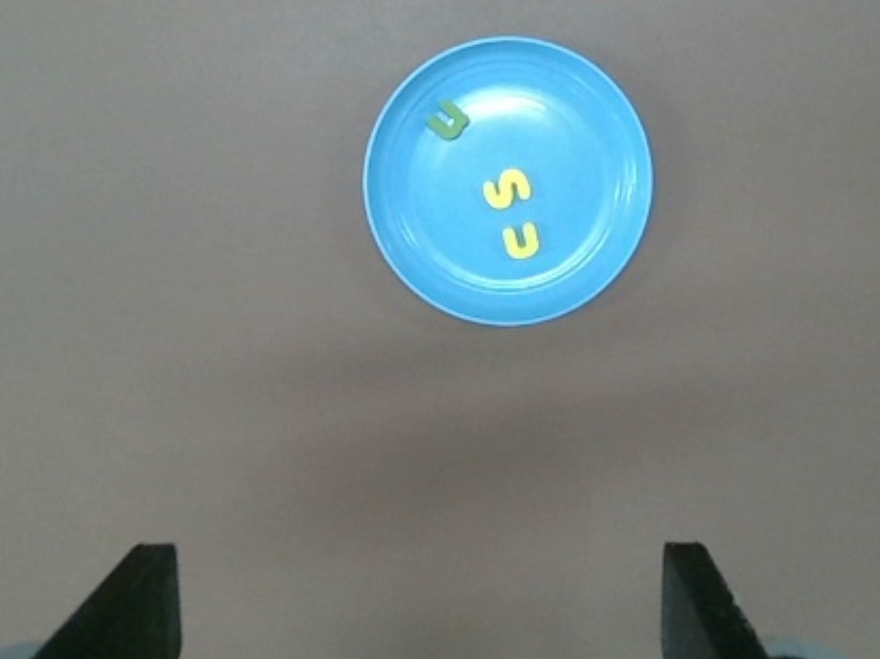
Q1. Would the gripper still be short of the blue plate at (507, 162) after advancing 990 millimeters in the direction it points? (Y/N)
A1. N

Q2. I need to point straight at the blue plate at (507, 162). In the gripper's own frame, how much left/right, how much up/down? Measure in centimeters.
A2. Go 3.2 centimeters to the right and 8.8 centimeters up.

